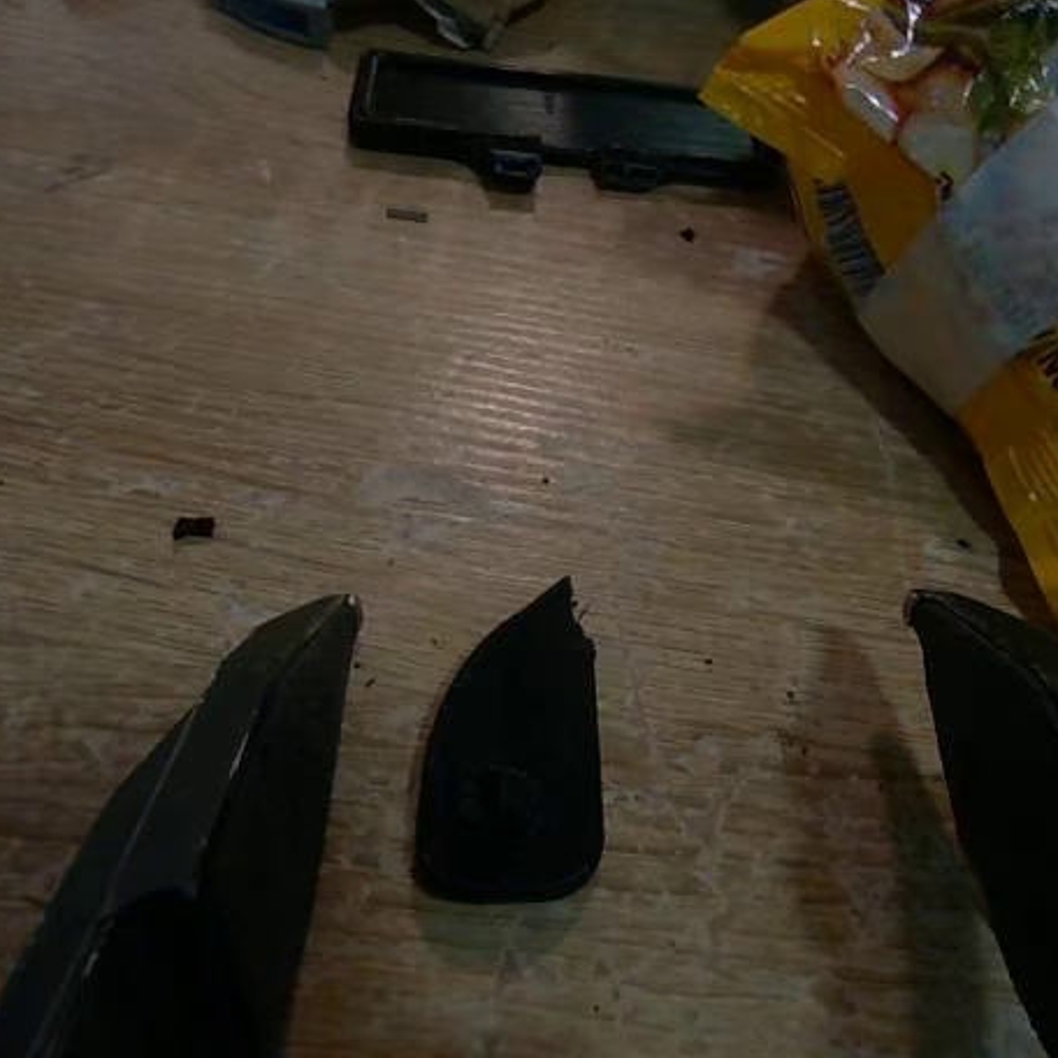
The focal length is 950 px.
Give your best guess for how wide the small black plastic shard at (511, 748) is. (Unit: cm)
1.9
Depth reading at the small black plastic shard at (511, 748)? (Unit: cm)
10.8
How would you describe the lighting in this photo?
Dim and rather dark
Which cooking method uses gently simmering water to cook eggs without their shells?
Poaching
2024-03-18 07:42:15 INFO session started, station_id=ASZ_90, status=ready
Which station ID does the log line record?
The log line records the station ID ASZ_90.
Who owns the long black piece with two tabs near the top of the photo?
Can't tell from the photo
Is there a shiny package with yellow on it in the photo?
Yes, a shiny package with yellow on it is at the upper right.
